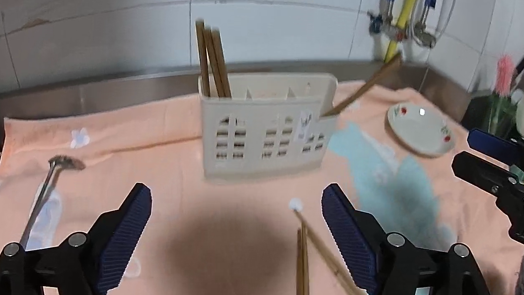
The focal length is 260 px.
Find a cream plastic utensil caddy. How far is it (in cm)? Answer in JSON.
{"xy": [263, 133], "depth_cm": 32.1}
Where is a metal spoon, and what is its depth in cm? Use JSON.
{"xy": [39, 198], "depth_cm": 27.1}
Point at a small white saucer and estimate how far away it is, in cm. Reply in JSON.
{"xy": [421, 131], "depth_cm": 48.3}
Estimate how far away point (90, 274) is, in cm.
6.0
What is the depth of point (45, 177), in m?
0.306
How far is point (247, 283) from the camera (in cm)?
24.4
